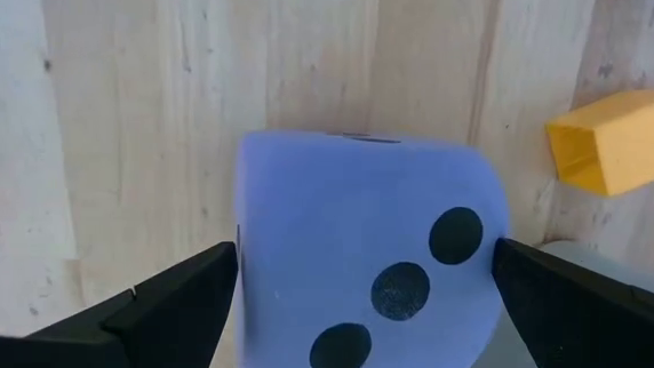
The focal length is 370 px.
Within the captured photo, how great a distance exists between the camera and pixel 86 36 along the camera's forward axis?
15.6 centimetres

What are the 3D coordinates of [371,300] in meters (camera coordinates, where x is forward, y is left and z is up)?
(0.101, -0.012, -0.032)

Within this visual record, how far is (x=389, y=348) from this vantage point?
0.105m

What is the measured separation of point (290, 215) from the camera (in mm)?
96

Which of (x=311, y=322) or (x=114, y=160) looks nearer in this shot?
(x=311, y=322)

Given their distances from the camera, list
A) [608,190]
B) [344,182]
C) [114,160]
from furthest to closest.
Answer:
[114,160]
[608,190]
[344,182]

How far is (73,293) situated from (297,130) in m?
0.144

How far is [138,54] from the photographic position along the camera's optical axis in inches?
6.23

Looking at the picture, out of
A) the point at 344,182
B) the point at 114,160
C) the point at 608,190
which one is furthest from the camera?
the point at 114,160

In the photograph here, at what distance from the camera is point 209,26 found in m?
0.156

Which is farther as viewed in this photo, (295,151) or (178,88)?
(178,88)

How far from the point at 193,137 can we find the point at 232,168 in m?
0.022

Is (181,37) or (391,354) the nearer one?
(391,354)

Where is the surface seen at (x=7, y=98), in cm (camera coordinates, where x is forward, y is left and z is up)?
(16.3, 14.1, 3.8)

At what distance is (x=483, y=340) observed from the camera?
0.364 ft

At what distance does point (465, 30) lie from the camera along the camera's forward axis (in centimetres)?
15.8

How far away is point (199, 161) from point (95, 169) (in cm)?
4.9

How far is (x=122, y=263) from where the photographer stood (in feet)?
0.607

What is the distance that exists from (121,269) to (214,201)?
0.061m

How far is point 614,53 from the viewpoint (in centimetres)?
16.1

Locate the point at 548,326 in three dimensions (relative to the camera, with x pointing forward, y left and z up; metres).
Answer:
(0.083, -0.050, -0.032)

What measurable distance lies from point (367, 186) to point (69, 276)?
0.174 metres

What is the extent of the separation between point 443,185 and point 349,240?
0.030 metres
